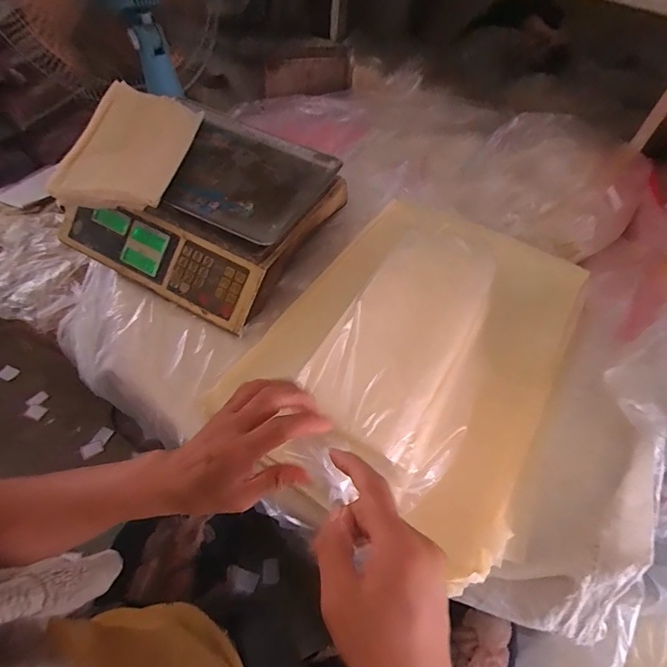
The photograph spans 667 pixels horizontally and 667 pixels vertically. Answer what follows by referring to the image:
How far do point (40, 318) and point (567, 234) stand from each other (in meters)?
0.85

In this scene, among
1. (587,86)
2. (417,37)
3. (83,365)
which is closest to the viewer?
(83,365)

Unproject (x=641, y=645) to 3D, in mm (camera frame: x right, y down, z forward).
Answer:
(419, 424, 531)

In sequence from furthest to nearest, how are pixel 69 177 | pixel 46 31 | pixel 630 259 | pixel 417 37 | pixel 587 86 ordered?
pixel 417 37 → pixel 587 86 → pixel 46 31 → pixel 630 259 → pixel 69 177

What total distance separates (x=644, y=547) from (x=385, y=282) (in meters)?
0.34

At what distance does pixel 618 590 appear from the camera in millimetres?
368

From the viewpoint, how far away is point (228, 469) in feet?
0.92

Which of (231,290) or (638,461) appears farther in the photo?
(231,290)

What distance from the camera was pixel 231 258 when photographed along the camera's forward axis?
0.54 metres

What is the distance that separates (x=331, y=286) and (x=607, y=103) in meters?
0.91

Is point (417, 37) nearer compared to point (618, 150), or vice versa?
point (618, 150)

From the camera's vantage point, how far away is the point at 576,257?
64.3 centimetres

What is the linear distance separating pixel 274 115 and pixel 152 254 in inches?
18.05

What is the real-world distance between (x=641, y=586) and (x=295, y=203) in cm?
70.7

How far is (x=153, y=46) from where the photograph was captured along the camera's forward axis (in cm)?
68.2

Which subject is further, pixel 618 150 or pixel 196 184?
pixel 618 150

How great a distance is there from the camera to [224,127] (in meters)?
0.65

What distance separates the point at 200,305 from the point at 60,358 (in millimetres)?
772

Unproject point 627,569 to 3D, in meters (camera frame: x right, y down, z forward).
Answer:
(0.268, 0.215, 0.356)

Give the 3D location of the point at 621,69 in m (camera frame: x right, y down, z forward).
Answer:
(0.702, -0.643, 0.950)

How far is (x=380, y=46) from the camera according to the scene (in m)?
1.05

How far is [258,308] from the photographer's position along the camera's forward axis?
0.55 meters

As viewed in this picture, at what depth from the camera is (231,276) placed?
1.742 ft
